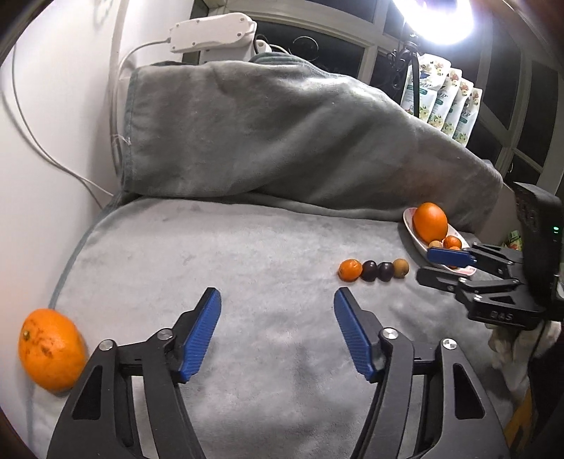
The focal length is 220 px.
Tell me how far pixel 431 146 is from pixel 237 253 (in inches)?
13.94

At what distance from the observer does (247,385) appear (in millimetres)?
135

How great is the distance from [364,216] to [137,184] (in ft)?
1.183

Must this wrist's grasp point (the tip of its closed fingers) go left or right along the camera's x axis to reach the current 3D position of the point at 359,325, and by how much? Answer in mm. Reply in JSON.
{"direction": "right", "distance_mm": 35}

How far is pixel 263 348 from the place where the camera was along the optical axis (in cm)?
16.3

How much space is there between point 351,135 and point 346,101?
0.050 meters

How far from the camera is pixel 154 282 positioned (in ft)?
0.611

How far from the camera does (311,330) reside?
0.183m

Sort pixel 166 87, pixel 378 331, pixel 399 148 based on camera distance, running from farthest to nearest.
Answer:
pixel 399 148
pixel 166 87
pixel 378 331

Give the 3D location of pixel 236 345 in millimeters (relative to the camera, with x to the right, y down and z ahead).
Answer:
(-34, 92, 160)

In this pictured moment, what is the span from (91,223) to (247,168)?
0.234 meters

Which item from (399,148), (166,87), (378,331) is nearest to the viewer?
(378,331)

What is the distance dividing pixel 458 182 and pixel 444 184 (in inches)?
1.98

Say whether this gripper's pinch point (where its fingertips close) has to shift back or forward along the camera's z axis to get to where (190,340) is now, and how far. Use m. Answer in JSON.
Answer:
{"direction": "back", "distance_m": 0.060}

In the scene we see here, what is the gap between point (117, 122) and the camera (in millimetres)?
216

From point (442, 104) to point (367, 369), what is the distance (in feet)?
2.141

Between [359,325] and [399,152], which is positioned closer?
[359,325]

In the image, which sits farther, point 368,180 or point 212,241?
point 368,180

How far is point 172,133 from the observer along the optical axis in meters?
0.240

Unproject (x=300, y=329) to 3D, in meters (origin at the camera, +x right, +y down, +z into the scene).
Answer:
(0.021, 0.086, 0.183)

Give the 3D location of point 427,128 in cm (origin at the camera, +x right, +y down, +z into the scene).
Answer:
(24.6, -17.4, 26.3)

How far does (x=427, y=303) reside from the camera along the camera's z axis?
0.738ft

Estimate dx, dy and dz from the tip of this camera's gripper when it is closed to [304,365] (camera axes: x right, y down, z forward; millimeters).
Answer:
(22, 74, 25)

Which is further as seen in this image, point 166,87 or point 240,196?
point 240,196

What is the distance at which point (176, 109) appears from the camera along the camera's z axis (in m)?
0.224

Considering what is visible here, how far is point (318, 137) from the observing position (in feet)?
0.843

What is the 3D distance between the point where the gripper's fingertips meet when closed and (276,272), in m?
0.100
